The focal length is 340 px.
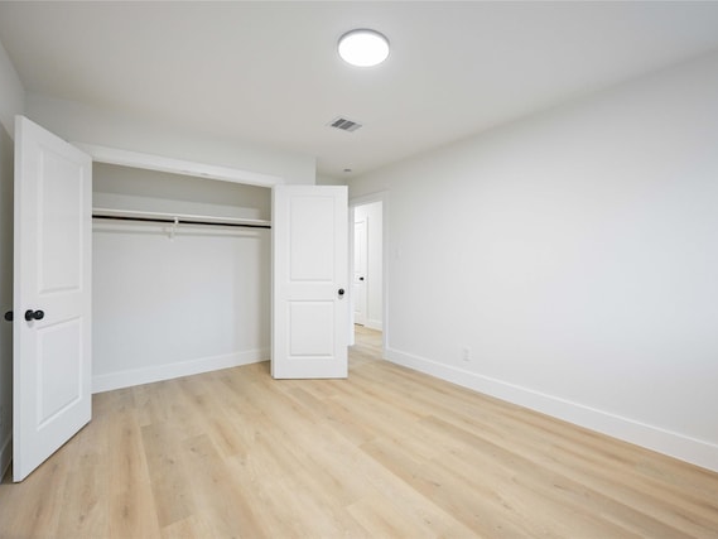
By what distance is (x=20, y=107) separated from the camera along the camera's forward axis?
255 centimetres

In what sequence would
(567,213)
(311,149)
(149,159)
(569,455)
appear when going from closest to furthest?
(569,455) → (567,213) → (149,159) → (311,149)

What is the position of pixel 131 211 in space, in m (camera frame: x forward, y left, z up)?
(3.35, 2.16, 0.55)

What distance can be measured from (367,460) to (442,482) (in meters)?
0.47

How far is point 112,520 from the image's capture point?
1.65 metres

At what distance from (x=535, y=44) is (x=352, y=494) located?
2.73 m

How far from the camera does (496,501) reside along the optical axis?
173 centimetres

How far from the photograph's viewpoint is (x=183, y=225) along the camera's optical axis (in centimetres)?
374

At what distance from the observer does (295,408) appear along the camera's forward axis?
2915mm

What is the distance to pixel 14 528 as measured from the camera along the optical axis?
1621mm

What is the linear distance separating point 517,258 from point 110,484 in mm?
3250

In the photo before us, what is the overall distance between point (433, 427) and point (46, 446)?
8.24ft

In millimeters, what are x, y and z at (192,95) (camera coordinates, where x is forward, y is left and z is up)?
(2661, 1266, 1331)

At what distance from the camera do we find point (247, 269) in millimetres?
4204

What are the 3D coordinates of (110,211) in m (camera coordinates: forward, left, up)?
(3.22, 2.27, 0.53)

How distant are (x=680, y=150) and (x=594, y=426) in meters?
1.98

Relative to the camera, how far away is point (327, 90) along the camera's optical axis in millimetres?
2543

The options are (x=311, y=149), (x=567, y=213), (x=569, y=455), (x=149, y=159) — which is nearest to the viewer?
(x=569, y=455)

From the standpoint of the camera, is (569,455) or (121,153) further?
(121,153)

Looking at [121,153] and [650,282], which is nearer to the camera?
[650,282]

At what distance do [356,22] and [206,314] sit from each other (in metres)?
3.28

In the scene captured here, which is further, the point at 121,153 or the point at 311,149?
the point at 311,149

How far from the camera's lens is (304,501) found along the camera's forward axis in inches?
69.2
